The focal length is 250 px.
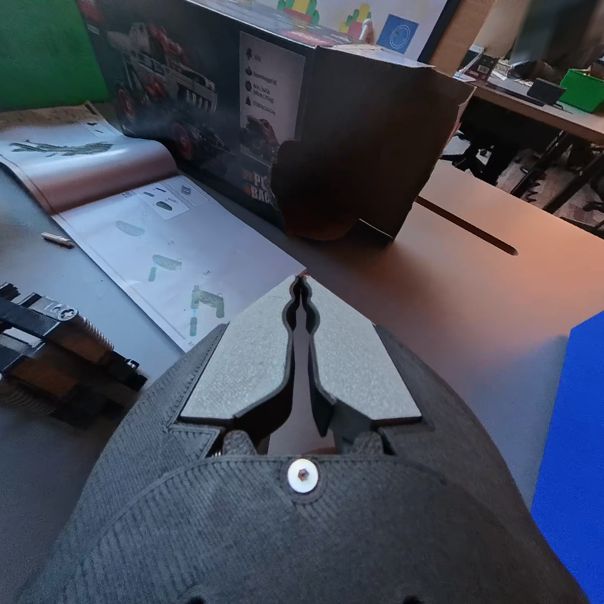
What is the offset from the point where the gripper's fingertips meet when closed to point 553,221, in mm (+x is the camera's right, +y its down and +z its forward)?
(385, -109, 235)

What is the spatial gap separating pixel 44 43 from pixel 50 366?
0.419m

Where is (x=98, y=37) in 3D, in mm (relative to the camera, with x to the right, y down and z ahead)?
(-195, -254, 244)

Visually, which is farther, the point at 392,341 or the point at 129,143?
the point at 129,143

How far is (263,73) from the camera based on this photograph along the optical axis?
17.8 cm

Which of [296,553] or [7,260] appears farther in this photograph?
[7,260]

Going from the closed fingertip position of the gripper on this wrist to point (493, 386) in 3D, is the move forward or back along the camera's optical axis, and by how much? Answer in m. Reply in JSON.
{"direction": "forward", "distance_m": 0.047}

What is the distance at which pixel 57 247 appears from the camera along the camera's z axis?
0.207 m

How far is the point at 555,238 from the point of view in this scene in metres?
0.359

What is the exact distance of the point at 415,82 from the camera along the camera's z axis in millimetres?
172

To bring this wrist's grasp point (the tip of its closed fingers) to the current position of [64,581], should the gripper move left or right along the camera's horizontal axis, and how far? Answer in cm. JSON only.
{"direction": "left", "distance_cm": 3.7}

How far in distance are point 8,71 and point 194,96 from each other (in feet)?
0.859

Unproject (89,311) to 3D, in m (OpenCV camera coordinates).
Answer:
(-0.152, 0.007, 0.181)

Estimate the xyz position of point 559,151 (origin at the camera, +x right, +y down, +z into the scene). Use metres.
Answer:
(1.310, -0.768, 1.290)

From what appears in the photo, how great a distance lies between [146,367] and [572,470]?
26.2cm

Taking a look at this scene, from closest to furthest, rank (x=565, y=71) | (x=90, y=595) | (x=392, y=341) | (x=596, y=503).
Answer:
(x=90, y=595) < (x=392, y=341) < (x=596, y=503) < (x=565, y=71)

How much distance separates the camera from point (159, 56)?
0.712ft

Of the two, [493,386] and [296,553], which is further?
[493,386]

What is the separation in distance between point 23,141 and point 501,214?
0.605 metres

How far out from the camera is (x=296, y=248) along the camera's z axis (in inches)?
10.04

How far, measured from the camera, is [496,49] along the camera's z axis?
1099 millimetres

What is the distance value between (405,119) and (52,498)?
310mm

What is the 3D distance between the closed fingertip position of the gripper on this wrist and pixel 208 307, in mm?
86

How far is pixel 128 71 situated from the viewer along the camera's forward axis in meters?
0.249

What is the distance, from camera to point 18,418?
138mm

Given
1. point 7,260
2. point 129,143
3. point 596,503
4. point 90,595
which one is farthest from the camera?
point 129,143

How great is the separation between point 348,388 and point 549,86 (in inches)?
68.30
